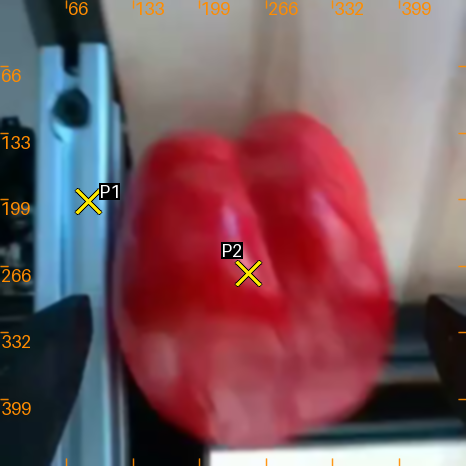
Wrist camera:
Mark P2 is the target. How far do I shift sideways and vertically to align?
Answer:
Left 6 millimeters and up 14 millimeters
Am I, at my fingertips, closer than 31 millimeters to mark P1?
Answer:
No
